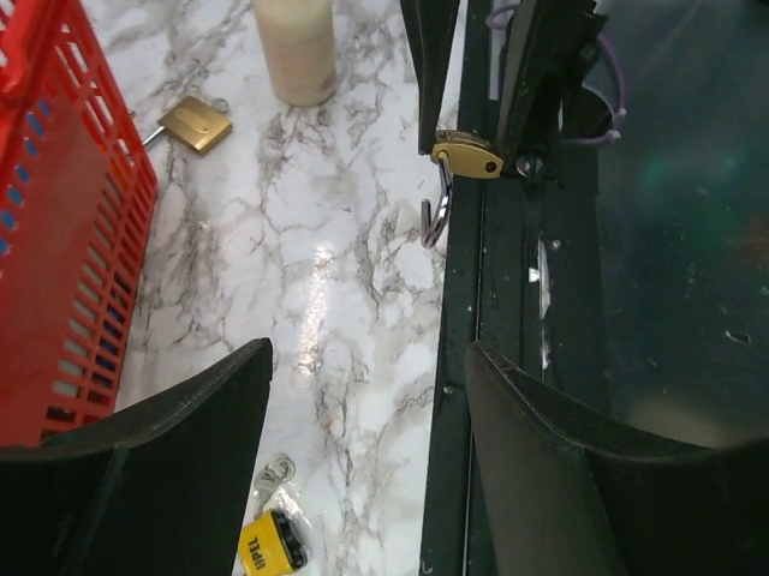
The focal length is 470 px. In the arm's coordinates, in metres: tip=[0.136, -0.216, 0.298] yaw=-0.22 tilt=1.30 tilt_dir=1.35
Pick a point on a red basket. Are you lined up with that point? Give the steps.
Red basket: at (78, 180)
Where the gripper would land if lowered vertically: (376, 450)
Gap right in the picture ≈ -0.213 m
Gap up in the picture ≈ 0.168 m
Picture right, in the arm's axes = (cos(yaw), sin(yaw)) = (cos(-0.22), sin(-0.22)) = (0.976, -0.218)
Picture up, in the arm's axes = (-sin(yaw), cos(yaw)) = (0.218, 0.976)
Move = gap right · picture right + gap up · picture up = -0.213 · (0.976, -0.218) + 0.168 · (0.218, 0.976) = (-0.171, 0.210) m
New position = tip + move = (0.136, -0.216) + (-0.171, 0.210) = (-0.035, -0.006) m
Distance to move = √((-0.171)² + 0.210²) = 0.271 m
Lined up (within 0.02 m)? 0.271 ≥ 0.02, so no
